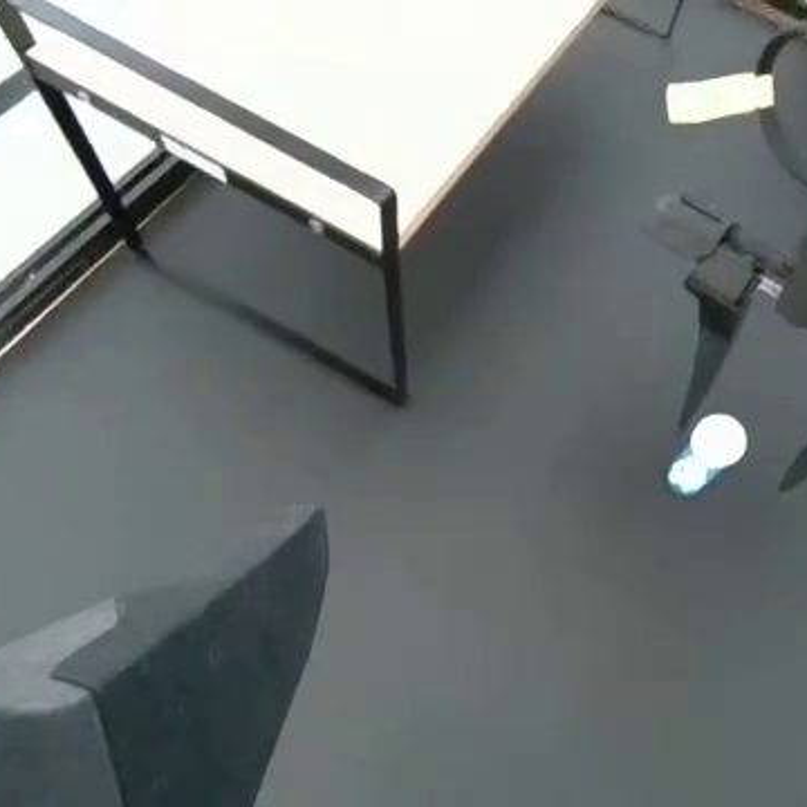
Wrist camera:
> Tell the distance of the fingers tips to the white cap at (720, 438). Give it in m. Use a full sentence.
Measured at the fingertips, my distance to the white cap at (720, 438) is 0.285 m.
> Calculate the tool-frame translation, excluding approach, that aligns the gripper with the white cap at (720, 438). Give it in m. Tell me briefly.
Move the gripper 0.096 m right and 0.087 m down.
